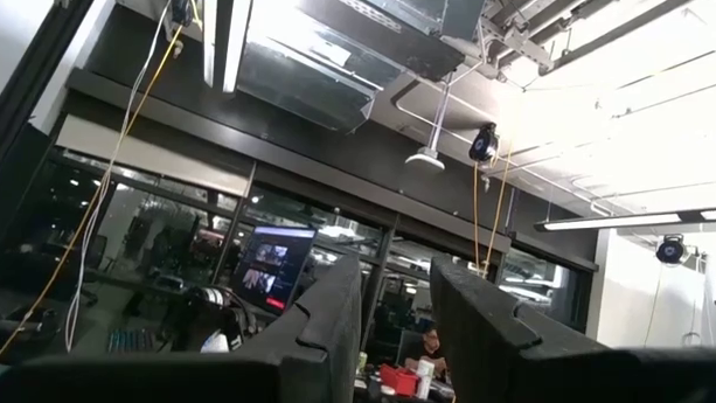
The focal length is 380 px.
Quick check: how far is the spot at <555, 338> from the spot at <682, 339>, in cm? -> 594.0 cm.
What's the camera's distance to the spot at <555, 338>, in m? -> 0.060 m.
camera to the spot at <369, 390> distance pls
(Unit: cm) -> 232.7 cm.
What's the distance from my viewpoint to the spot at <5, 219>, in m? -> 2.401 m.
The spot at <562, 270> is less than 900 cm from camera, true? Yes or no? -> Yes.
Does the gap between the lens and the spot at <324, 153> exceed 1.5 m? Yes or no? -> Yes.
